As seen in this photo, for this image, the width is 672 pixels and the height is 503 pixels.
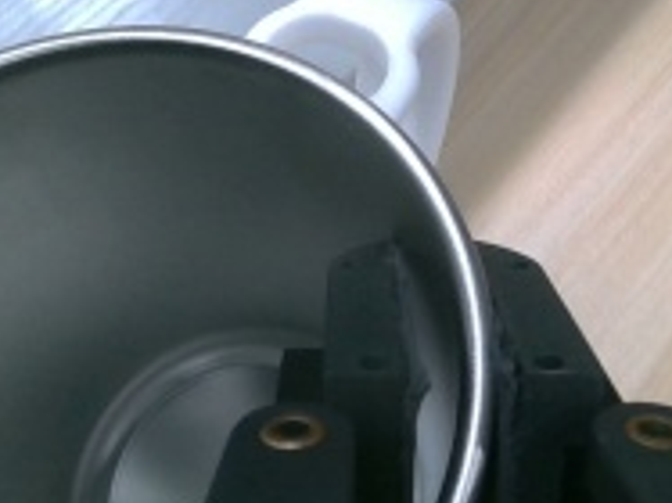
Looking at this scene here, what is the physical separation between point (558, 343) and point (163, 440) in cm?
10.7

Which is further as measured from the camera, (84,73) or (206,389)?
(206,389)

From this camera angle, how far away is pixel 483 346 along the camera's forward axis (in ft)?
0.281

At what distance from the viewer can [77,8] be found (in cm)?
25.7

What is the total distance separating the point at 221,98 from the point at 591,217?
4.96 inches

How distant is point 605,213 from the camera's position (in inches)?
8.30

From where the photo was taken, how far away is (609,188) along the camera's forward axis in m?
0.214

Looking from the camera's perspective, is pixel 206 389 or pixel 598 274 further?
pixel 598 274

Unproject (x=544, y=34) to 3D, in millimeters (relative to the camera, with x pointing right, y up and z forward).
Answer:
(65, 68, 243)

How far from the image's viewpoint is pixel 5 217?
132 millimetres

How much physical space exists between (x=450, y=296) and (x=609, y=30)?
18.1cm

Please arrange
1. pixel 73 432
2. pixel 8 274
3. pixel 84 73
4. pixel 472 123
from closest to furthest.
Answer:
pixel 84 73 → pixel 8 274 → pixel 73 432 → pixel 472 123

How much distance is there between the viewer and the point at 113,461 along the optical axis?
0.166 metres

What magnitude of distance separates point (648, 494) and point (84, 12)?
9.54 inches

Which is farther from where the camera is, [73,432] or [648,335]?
[648,335]

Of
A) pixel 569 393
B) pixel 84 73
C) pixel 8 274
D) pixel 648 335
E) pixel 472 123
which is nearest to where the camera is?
pixel 569 393

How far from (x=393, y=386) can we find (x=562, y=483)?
0.79 inches

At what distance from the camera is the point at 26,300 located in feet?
0.476

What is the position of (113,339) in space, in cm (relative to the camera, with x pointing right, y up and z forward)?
(-4.6, -1.8, 16.4)

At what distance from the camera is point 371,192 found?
0.113 meters

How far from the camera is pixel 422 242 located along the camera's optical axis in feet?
0.324

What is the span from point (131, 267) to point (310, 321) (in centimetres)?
3.8

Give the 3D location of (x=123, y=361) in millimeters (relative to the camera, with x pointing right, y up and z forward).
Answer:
(-45, -23, 166)
